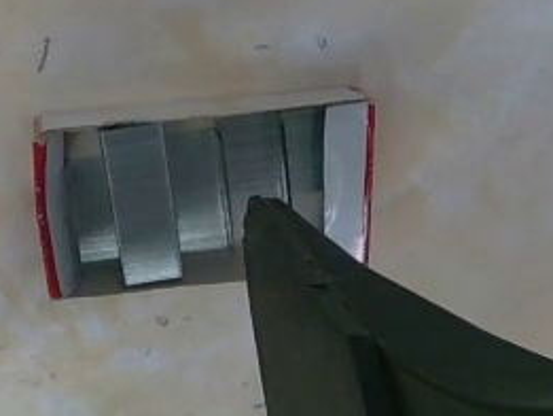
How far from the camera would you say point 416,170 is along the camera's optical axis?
0.618ft

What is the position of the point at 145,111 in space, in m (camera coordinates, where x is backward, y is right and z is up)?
(-0.166, -0.027, 0.019)

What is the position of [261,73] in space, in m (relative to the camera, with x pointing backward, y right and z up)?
(-0.170, -0.003, 0.028)

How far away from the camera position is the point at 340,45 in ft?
0.563

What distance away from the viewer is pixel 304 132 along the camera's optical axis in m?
0.173

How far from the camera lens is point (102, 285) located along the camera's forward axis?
173 mm

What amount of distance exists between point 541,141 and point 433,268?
3.7cm

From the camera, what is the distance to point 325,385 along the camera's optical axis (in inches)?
4.00

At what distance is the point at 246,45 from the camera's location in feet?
0.548

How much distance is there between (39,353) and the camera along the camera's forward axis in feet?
0.611

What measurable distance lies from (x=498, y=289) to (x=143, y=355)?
84mm

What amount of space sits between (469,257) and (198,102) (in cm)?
7.4

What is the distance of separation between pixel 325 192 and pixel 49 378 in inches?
2.97

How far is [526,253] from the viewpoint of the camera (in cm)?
20.4

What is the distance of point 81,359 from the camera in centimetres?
18.9

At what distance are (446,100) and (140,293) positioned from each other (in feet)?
0.256

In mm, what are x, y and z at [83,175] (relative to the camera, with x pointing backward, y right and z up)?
(-162, -38, 6)
